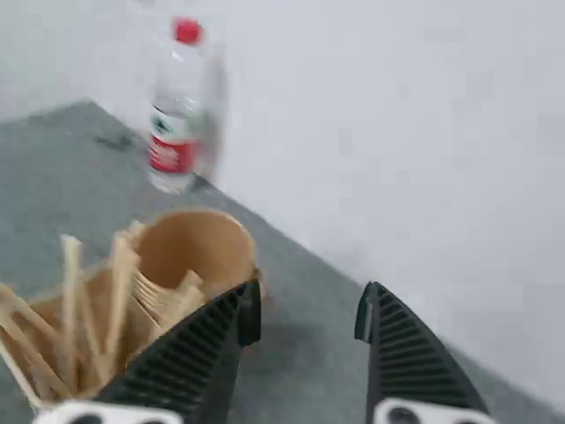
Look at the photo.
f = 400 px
[request] What is the true 3D distance from point (116, 136) to point (178, 111) in cm? Just the number.
[reply] 16.8
[request] Distance of point (185, 329) from the lens in cm? Just the number.
[reply] 9.8
[request] the depth at point (500, 391) in cm? Just the number.
[reply] 42.3
